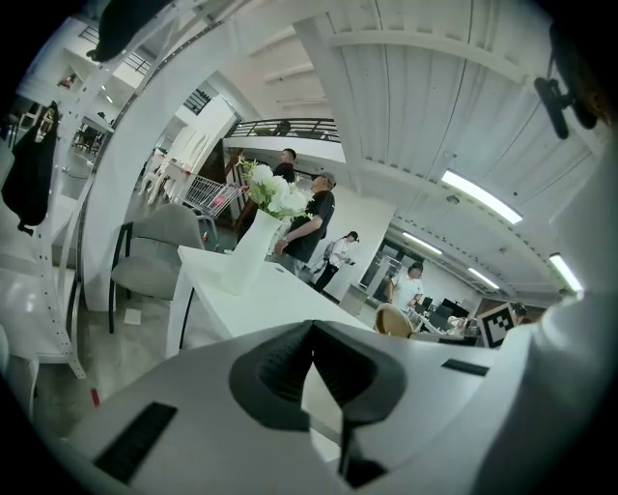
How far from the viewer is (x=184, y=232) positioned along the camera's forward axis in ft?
2.580

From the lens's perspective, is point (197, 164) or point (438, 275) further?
point (438, 275)

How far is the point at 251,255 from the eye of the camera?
0.367m

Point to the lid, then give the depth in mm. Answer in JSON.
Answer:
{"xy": [391, 319], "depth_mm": 296}

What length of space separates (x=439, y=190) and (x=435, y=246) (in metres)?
2.182

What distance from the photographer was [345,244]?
331.3 cm

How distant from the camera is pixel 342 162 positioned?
2.551m

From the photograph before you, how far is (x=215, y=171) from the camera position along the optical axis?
143.97 inches

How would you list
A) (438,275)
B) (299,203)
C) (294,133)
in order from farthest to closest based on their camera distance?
1. (438,275)
2. (294,133)
3. (299,203)

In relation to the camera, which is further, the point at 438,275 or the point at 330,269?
the point at 438,275

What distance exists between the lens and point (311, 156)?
2.831 metres

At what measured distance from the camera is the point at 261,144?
11.542 ft

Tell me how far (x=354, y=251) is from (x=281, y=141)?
3363mm

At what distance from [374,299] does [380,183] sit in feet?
12.506

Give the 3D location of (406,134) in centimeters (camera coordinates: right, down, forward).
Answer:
(127.9, -150.1, 142.0)

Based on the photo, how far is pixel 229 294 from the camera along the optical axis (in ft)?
1.137

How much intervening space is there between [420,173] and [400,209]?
4.779 ft

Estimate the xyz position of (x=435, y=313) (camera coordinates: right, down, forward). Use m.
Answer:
(2.687, 1.392, 2.385)
